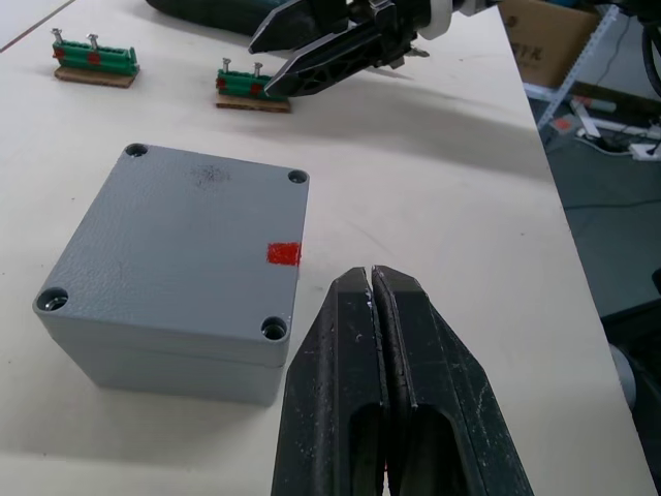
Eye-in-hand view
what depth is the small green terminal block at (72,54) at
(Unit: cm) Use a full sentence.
Seen from the camera, the small green terminal block at (72,54) lies at a depth of 25.3cm.
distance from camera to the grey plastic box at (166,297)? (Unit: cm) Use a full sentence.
Relative to the camera, the grey plastic box at (166,297) sits at a depth of 11.6cm.
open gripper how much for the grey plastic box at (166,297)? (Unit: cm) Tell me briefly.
Edge to edge, the grey plastic box at (166,297) spans 6.9cm.
